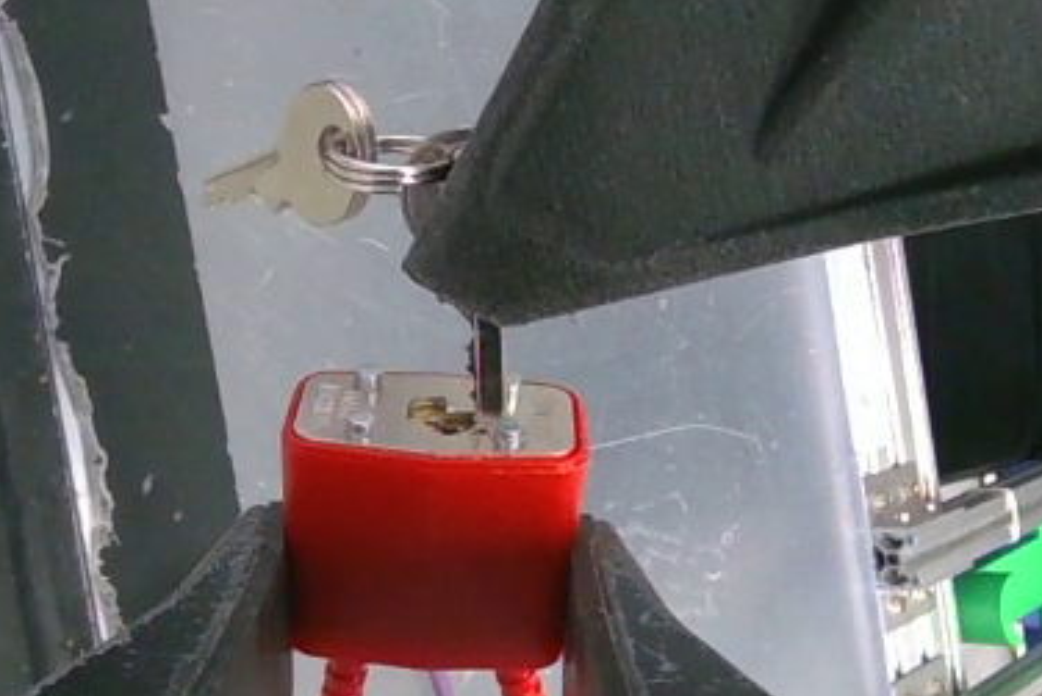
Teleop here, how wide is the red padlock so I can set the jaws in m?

around 0.031 metres

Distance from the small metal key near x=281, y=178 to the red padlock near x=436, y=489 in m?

around 0.036 metres

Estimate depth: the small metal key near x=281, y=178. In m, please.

around 0.122 metres

